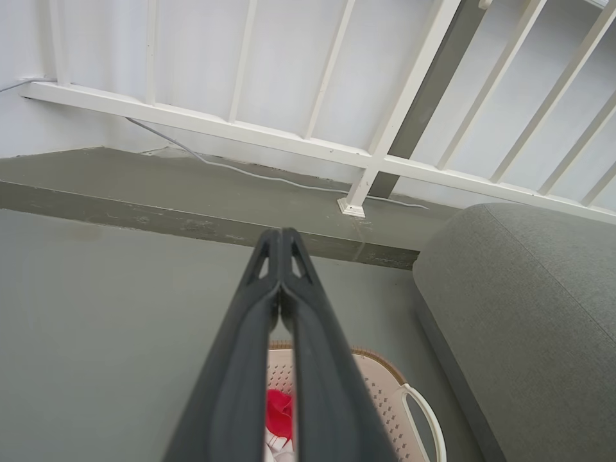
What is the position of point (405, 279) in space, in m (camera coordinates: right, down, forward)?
(0.256, 0.128, 0.878)

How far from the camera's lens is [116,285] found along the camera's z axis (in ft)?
1.838

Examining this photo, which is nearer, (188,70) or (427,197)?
(188,70)

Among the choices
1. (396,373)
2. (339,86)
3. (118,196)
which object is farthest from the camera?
(339,86)

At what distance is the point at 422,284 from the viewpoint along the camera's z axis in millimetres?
687

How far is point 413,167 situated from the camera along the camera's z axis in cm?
87.0

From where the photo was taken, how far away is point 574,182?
1.035 m

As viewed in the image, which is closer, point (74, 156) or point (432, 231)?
point (74, 156)

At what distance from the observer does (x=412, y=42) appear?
2.945ft

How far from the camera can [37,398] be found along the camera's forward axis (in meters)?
0.383

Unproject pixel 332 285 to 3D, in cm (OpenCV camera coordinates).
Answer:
(5.4, 12.8, 76.2)

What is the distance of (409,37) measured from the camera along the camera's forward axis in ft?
2.913

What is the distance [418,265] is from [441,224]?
0.395 meters

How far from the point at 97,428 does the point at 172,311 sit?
0.697ft

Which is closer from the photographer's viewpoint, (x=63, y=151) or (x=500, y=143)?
(x=63, y=151)

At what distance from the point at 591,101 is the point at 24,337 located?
1.424m

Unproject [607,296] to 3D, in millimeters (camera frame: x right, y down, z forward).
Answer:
(391, 85, 446)

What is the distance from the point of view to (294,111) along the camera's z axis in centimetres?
95.7

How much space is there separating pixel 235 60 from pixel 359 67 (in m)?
0.354

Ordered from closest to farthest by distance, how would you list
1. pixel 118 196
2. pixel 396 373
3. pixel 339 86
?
pixel 396 373, pixel 118 196, pixel 339 86

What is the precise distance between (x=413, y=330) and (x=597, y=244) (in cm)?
35.9

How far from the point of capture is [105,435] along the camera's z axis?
1.263 ft

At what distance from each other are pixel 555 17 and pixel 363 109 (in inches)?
20.13
